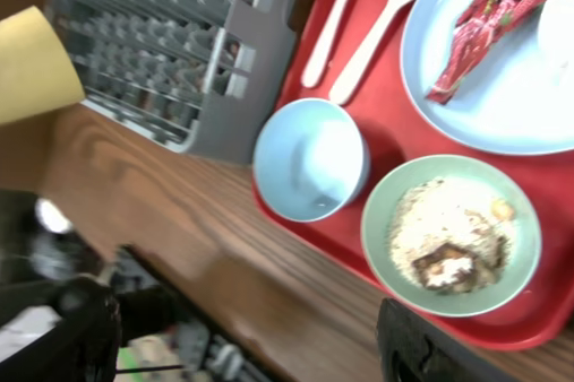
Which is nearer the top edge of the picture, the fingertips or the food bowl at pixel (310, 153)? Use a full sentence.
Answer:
The food bowl at pixel (310, 153) is nearer the top of the picture than the fingertips.
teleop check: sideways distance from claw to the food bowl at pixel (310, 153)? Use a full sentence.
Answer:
To be in line with the food bowl at pixel (310, 153), the fingertips should slide 6.6 centimetres right.
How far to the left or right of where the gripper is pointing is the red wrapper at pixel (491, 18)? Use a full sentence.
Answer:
The left/right displacement of the red wrapper at pixel (491, 18) relative to the tool tip is 19.3 centimetres right.
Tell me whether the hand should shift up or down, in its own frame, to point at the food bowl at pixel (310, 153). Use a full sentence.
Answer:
For pointing at the food bowl at pixel (310, 153), the required vertical shift in gripper coordinates is down.
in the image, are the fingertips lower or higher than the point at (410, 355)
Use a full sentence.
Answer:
In the image, the fingertips appear higher than the point at (410, 355).
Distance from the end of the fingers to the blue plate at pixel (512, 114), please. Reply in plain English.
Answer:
Distance from the fingertips to the blue plate at pixel (512, 114): 29.3 centimetres.
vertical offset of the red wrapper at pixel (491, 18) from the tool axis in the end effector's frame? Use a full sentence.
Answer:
In the gripper frame, the vertical correction needed to align with the red wrapper at pixel (491, 18) is 6.8 centimetres up.
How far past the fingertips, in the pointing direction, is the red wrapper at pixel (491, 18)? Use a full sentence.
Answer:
The fingertips would draw even with the red wrapper at pixel (491, 18) after a forward move of 24.7 centimetres.
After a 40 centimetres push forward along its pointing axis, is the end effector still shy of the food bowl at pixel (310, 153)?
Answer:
No
